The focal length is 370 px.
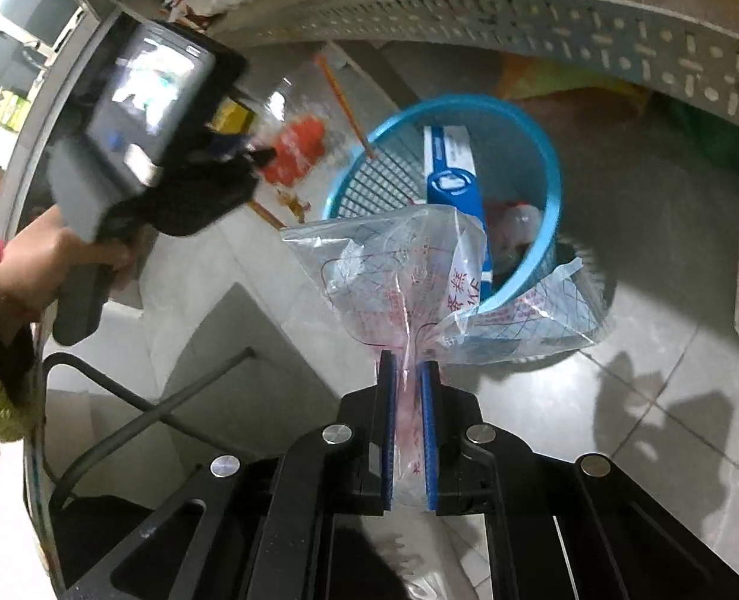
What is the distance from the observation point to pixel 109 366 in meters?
0.934

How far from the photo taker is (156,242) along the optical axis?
1.441 meters

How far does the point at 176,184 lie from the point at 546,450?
0.467m

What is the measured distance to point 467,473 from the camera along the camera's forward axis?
7.0 centimetres

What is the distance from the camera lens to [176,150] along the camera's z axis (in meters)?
0.158

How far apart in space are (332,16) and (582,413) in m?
0.534

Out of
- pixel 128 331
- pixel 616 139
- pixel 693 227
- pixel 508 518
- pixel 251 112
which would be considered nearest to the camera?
pixel 508 518

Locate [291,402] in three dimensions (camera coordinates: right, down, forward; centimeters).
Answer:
(-15.0, 19.4, 66.9)

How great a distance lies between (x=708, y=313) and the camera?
298 mm

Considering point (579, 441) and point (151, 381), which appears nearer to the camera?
point (579, 441)

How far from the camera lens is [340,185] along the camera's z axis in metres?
0.396

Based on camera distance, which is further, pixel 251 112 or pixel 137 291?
pixel 137 291

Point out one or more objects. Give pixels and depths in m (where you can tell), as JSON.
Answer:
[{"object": "red grid", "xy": [403, 270]}, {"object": "perforated metal shelf", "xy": [582, 32], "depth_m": 0.131}]

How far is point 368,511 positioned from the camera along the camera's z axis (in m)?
0.068

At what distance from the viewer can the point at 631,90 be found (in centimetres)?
30.4

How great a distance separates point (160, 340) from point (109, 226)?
1152 mm

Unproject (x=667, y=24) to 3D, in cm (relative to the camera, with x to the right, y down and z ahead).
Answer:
(12.7, -12.0, 8.4)

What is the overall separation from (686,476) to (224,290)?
1021 mm
